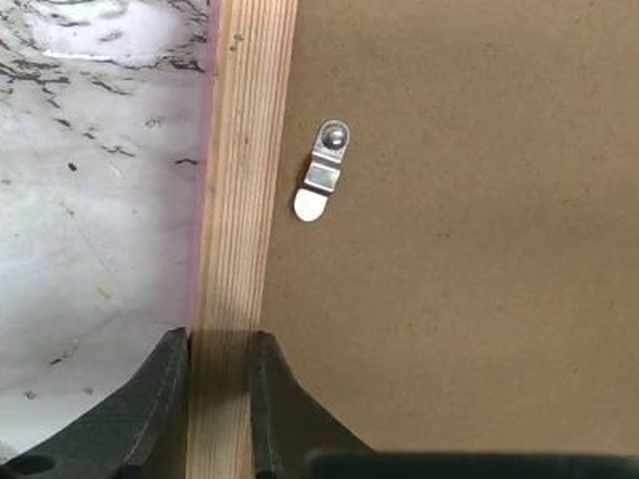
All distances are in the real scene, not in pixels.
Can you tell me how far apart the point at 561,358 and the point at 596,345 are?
12 millimetres

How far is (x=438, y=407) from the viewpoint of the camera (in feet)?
0.61

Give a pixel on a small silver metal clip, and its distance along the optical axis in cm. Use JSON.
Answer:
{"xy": [324, 170], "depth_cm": 15.6}

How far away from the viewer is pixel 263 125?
0.446ft

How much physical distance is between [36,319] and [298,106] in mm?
83

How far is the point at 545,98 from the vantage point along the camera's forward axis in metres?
0.17

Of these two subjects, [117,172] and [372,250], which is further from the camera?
[372,250]

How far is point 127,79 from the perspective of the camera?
13.9 cm

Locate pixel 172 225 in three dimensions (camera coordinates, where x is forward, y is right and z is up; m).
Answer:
(0.152, -0.036, 0.004)

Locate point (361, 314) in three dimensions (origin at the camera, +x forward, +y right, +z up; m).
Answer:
(0.172, 0.011, -0.021)

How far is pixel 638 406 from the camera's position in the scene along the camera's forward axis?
0.21 metres

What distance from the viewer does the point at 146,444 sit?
8.0 cm

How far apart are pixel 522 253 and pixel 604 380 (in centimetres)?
5.4

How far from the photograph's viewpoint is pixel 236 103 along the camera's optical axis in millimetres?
133

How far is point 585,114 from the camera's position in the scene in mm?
176

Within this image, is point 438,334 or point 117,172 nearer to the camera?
point 117,172

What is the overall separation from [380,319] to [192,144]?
70 millimetres

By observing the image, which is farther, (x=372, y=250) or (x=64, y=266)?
(x=372, y=250)
